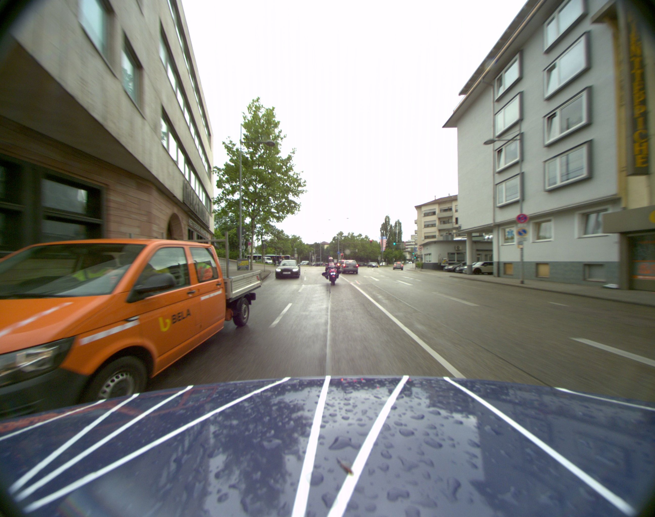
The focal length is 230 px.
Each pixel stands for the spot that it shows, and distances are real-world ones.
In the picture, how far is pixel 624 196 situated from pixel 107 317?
57.9ft

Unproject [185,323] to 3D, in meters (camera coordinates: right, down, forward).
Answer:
(-2.00, 0.86, 3.20)

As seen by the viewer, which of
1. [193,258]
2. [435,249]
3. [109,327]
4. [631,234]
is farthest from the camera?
[435,249]

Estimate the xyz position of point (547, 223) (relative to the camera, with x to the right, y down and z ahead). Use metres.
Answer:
(13.93, -2.39, 14.64)

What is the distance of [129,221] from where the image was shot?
779cm

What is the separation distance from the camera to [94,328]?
2045mm

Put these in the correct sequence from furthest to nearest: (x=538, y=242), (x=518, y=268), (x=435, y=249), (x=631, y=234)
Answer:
1. (x=435, y=249)
2. (x=518, y=268)
3. (x=538, y=242)
4. (x=631, y=234)

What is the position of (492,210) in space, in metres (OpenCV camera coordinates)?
(13.25, -4.06, 18.64)

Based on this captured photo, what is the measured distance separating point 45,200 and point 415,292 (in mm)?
12438

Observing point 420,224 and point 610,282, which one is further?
point 420,224

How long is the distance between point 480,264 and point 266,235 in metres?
34.2

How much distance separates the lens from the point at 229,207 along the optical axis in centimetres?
1939

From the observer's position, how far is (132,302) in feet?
8.01

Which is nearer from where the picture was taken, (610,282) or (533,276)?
(610,282)

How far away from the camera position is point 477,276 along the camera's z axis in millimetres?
19466

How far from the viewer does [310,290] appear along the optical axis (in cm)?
1239

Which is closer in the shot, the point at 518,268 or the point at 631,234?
the point at 631,234

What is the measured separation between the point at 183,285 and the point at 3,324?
5.29ft

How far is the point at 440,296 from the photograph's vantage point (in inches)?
368

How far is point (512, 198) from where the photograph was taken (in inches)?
642

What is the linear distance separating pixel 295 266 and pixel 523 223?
15.8 m

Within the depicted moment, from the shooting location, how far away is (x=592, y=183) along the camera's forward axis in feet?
37.2

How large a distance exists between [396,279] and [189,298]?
1553 cm
